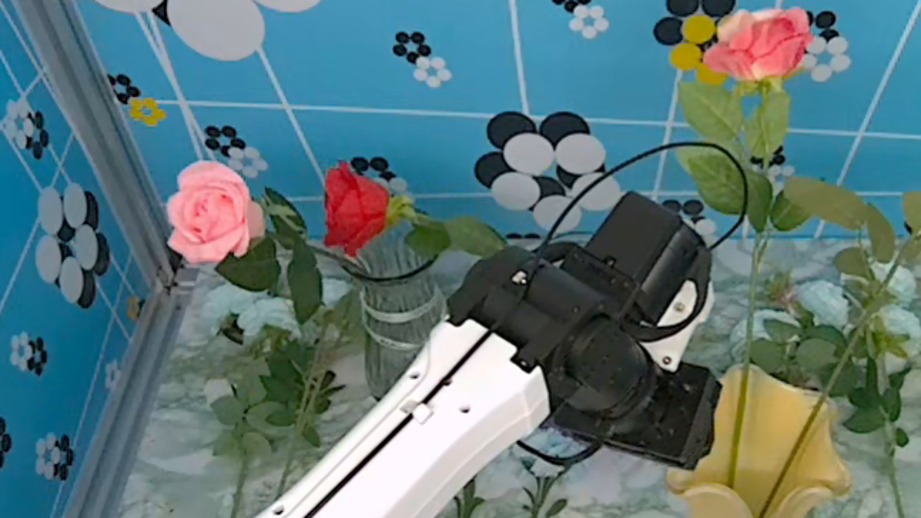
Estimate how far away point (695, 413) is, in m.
0.69
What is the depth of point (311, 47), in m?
1.06
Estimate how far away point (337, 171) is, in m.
0.87
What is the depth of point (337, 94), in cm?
110.2
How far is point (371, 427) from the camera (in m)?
0.51
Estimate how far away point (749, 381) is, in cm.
84.5
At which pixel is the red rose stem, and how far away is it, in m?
(361, 211), 0.852 m
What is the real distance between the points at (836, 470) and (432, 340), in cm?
37.3
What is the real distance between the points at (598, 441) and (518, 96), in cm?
51.6
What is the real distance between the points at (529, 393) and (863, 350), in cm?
63.4
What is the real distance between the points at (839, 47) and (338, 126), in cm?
53.2
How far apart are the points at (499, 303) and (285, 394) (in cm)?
58.3
